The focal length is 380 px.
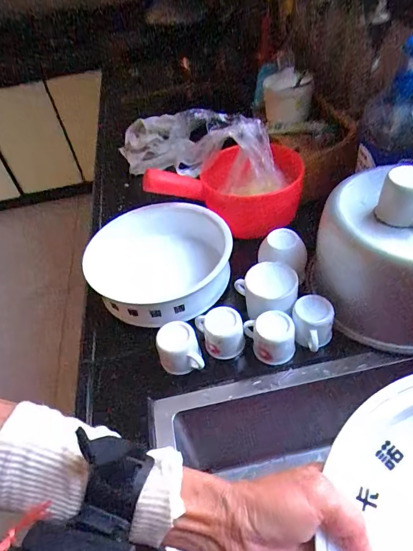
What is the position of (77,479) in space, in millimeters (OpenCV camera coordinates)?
(-88, 138, 255)

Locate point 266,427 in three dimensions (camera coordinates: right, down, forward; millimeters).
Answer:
(77, 196, 485)

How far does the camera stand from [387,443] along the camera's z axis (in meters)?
0.27

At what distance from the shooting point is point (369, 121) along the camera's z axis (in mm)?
578

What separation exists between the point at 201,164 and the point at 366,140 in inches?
10.61

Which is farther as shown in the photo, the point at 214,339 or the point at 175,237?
the point at 175,237

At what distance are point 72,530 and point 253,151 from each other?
52.9 centimetres

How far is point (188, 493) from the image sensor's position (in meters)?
0.26

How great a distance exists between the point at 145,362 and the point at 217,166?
34.6cm

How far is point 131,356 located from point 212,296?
5.84 inches

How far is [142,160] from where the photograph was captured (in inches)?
35.24

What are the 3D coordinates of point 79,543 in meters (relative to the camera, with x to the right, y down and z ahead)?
(-0.078, 0.165, 0.232)

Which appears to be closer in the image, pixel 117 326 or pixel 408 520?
pixel 408 520

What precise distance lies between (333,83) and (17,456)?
0.75m

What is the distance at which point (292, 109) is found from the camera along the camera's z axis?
0.78 metres

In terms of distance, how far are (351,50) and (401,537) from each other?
699mm

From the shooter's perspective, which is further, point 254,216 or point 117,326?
point 254,216

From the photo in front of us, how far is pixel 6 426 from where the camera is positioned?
266 millimetres

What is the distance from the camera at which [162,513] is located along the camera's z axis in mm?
244

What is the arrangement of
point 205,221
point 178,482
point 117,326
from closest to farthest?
point 178,482 → point 117,326 → point 205,221

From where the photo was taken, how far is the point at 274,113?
0.79 meters

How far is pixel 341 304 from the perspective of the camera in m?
0.47

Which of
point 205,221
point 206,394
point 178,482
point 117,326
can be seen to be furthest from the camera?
point 205,221
